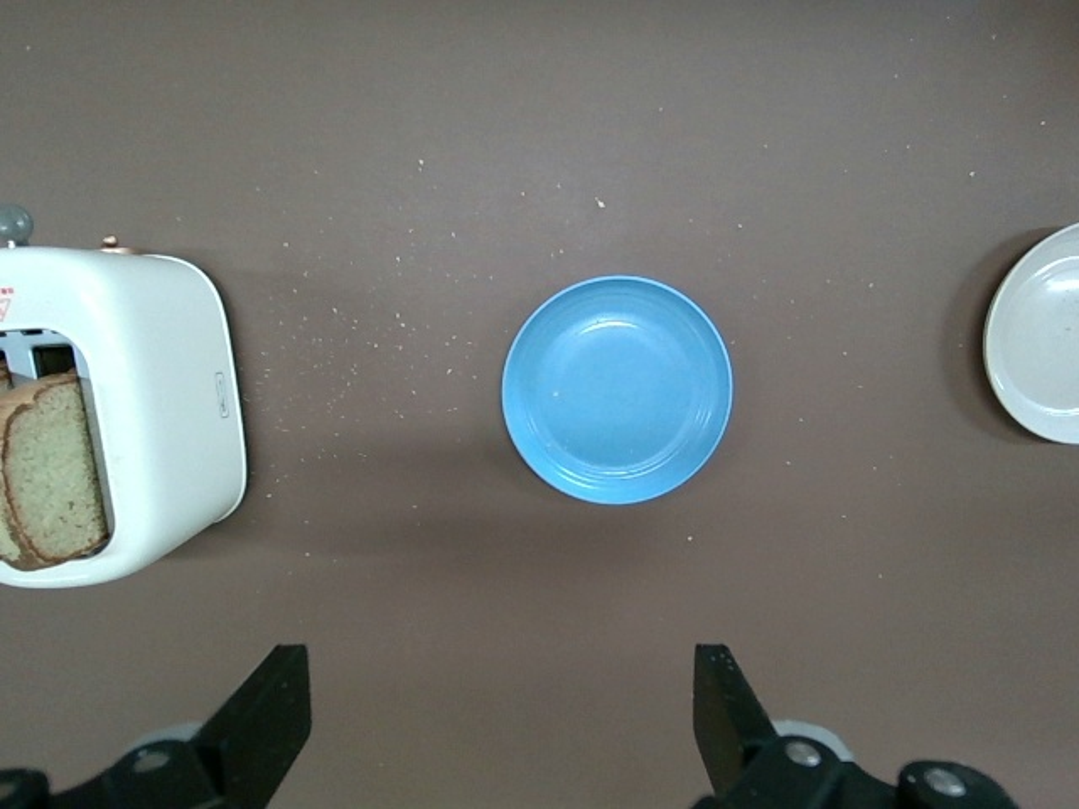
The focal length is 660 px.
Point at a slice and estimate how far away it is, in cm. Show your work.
Pixel: (51, 492)
Edge pixels: (25, 385), (58, 564)
Apparent size = sqrt((58 - 25)^2 + (564 - 385)^2) = 182 px
Physical size ≈ 10.6 cm
Depth = focal length * physical size / apparent size = 660 * 10.6 / 182 = 38.4 cm
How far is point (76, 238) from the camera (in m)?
0.544
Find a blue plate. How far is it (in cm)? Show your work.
Pixel: (616, 378)
Edge pixels: (503, 390), (732, 390)
Apparent size = 732 - 503 = 229 px
Physical size ≈ 19.7 cm
Depth = focal length * physical size / apparent size = 660 * 19.7 / 229 = 56.8 cm
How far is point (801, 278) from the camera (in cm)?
57.1
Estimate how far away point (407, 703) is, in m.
0.626
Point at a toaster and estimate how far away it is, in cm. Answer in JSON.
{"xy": [118, 316], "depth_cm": 41.1}
